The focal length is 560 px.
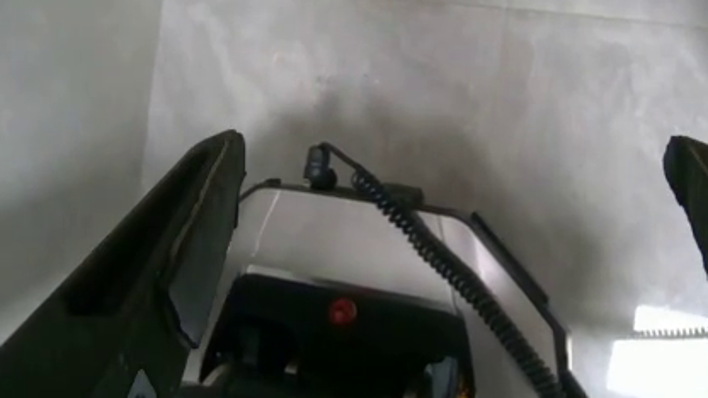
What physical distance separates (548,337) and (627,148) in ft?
1.048

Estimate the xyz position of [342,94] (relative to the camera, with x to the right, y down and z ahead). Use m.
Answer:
(-0.015, -0.159, 0.847)

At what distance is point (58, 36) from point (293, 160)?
0.353 meters

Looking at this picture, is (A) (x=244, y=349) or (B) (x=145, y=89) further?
(B) (x=145, y=89)

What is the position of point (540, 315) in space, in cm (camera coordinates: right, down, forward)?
(18.3, 11.4, 53.9)

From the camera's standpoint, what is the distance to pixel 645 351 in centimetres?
72.9

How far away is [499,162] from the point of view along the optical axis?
77.3 centimetres

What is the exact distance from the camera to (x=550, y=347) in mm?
537

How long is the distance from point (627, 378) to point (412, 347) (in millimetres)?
368

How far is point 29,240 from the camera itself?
0.822 meters

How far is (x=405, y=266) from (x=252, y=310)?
0.589ft

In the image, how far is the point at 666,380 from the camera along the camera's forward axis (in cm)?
72.5

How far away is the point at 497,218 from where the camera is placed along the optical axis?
781mm

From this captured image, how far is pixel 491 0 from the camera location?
0.760 m

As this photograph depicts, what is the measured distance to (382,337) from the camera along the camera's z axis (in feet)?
1.913

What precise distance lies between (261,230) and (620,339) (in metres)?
0.499

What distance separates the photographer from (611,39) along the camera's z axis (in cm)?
70.8

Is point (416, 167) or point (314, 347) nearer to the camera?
point (314, 347)

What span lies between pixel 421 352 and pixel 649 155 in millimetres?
408

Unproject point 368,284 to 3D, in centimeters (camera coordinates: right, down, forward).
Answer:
(1.7, 8.7, 58.4)
